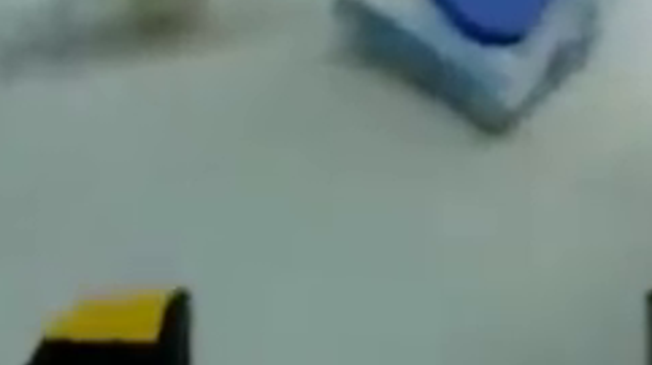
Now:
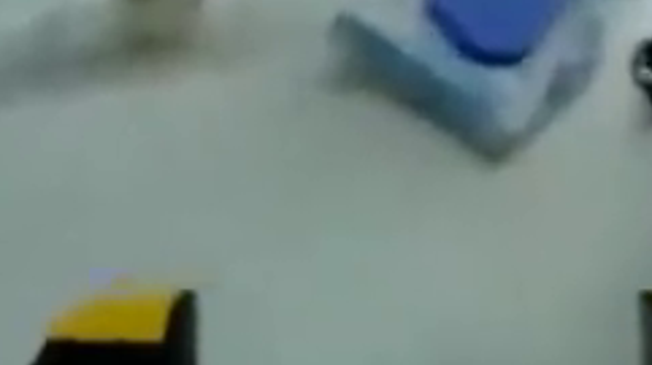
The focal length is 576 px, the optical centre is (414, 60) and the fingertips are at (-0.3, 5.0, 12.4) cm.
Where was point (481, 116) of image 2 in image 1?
[482, 95]
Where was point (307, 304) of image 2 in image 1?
[309, 282]
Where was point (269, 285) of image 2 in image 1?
[270, 267]
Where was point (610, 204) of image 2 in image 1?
[608, 181]
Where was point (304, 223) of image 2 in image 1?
[309, 199]
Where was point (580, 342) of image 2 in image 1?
[580, 328]
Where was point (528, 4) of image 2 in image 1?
out of view
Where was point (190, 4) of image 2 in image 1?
out of view
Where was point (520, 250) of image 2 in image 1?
[521, 226]
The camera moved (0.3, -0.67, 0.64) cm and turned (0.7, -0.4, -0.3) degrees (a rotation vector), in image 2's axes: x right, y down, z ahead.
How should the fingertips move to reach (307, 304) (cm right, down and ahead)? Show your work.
Match in image 1: (309, 282)
Lens distortion: too large to triangulate
Estimated depth ≈ 18.2 cm
Right of the camera ≈ -3.7 cm
Down from the camera ≈ 8.3 cm
Offset = (right, down, depth) − fingertips = (-3.7, 8.3, 18.2) − (-0.3, 5.0, 12.4) = (-3.4, 3.3, 5.8) cm
Between the fingers? no
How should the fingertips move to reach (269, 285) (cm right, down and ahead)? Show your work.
Match in image 1: (270, 267)
Lens distortion: too large to triangulate
Estimated depth ≈ 18.4 cm
Right of the camera ≈ -5.0 cm
Down from the camera ≈ 7.8 cm
Offset = (right, down, depth) − fingertips = (-5.0, 7.8, 18.4) − (-0.3, 5.0, 12.4) = (-4.7, 2.8, 6.0) cm
Between the fingers? no
